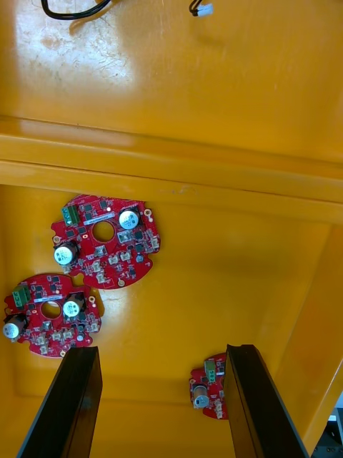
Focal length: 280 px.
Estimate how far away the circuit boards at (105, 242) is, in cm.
24.8
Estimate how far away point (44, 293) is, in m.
0.271
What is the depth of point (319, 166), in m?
0.214
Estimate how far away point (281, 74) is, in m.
0.213
